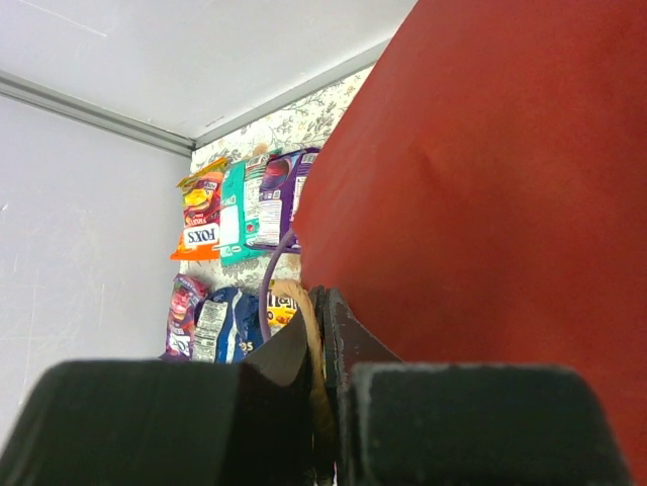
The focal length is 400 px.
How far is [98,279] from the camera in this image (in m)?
0.70

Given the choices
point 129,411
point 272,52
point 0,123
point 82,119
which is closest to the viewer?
point 129,411

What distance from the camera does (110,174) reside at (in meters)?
0.73

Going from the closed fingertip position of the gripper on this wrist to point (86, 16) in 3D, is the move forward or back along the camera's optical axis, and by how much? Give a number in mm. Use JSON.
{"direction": "forward", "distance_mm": 332}

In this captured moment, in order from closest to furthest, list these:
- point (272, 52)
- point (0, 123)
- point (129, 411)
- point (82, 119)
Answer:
point (129, 411), point (272, 52), point (0, 123), point (82, 119)

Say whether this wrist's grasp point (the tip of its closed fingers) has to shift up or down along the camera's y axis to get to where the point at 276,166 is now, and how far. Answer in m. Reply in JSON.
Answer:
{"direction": "up", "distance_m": 0.131}

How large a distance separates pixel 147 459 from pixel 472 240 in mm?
161

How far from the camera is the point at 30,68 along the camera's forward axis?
1.932 feet

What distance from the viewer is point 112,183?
28.96 inches

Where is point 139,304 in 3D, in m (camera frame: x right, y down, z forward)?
(-0.359, 0.108, 0.751)

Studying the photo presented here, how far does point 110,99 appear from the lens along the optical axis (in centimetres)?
67.5

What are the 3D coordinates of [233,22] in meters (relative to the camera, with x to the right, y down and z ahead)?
(-0.117, -0.279, 0.487)

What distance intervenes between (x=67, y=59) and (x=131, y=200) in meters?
0.27

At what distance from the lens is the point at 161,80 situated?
61.6 cm

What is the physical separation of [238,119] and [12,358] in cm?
52.7

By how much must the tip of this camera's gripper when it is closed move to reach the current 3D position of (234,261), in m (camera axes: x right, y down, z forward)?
(-0.147, 0.004, 0.479)

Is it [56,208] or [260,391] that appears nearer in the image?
[260,391]

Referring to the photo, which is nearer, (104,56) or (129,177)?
(104,56)

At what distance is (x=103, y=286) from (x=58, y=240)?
10.7 centimetres

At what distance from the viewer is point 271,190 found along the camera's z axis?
53.9 centimetres

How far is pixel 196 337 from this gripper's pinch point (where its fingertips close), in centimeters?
51.7

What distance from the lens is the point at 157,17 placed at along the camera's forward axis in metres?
0.48

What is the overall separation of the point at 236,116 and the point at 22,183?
362 mm

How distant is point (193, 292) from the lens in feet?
2.16

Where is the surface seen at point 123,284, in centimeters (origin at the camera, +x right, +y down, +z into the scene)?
(-38.0, 6.8, 73.5)

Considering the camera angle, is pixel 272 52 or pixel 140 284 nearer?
pixel 272 52

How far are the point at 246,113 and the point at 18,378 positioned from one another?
55.9 cm
